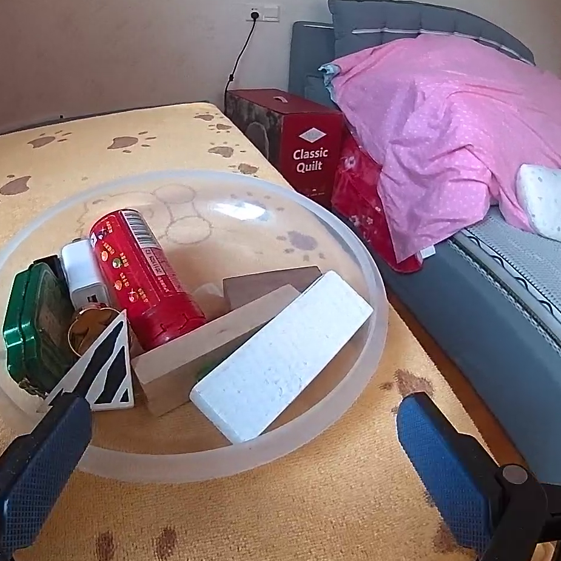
Question: From the camera's view, is it untrue that the matt pale wooden block at <184, 350> is not to the right of the grainy white foam block at <281, 350>?
Answer: no

Question: Which side of the matt pale wooden block at <184, 350>, left or right in the camera view, faces away from the grainy white foam block at <281, 350>?
Answer: left

Question: Suppose the arm on whichever side of the frame is closer handles the shiny green metal tin at <35, 325>. Is that the left-side arm?
Answer: yes

